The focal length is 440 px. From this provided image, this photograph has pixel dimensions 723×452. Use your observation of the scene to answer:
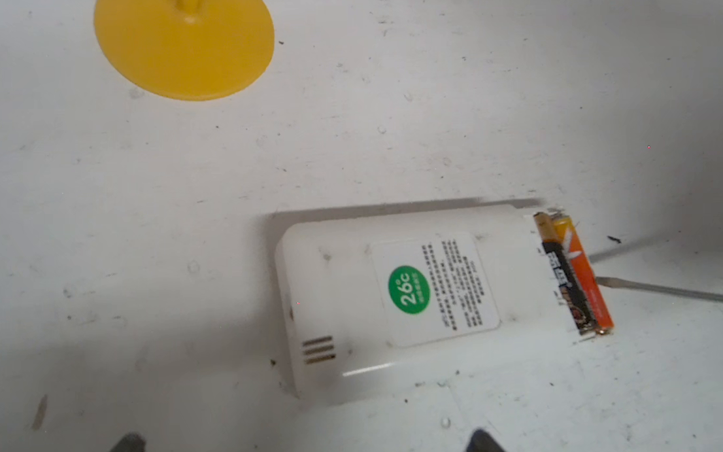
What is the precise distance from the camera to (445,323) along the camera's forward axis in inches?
5.93

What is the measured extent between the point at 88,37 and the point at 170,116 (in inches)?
1.85

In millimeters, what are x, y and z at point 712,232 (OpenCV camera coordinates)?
(168, 2, 240)

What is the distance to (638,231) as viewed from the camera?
8.78 inches

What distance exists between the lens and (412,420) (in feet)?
0.51

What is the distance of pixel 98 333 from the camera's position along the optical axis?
128mm

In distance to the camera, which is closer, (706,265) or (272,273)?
(272,273)

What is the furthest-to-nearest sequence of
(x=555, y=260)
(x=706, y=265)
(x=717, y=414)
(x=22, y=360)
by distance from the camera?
(x=706, y=265) → (x=717, y=414) → (x=555, y=260) → (x=22, y=360)

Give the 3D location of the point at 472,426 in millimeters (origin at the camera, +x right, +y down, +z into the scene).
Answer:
(36, 63, 161)

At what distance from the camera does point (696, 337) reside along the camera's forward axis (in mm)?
211

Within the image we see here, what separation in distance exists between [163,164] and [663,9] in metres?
0.33

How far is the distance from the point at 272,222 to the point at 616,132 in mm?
189

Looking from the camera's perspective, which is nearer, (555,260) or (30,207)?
(30,207)

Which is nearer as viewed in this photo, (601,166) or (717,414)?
(717,414)

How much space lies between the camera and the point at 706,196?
0.25 meters

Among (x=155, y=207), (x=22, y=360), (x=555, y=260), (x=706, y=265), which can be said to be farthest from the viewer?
(x=706, y=265)

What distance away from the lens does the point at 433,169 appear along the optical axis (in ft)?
0.64

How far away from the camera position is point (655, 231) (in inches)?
8.93

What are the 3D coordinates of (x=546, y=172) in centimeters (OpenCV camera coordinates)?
(8.4, -2.4, 21.7)

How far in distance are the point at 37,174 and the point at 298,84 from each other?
105 mm

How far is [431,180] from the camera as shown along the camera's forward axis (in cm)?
19.2

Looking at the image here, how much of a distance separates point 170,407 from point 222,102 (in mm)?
106

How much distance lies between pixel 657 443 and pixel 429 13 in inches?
7.85
